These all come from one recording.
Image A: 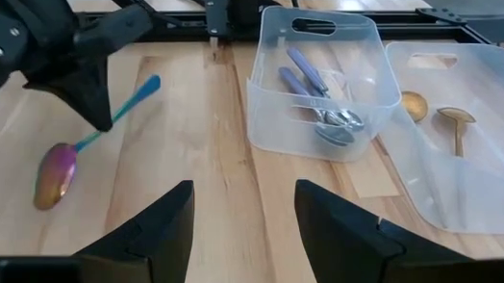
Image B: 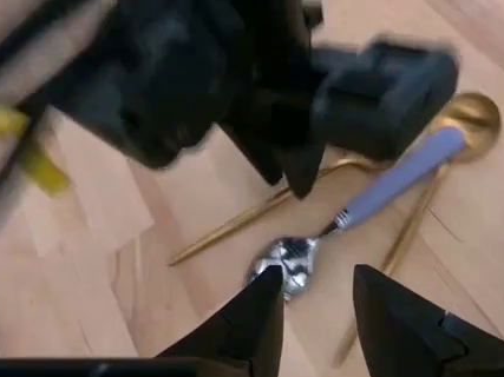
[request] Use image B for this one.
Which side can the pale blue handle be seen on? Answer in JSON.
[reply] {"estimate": "right"}
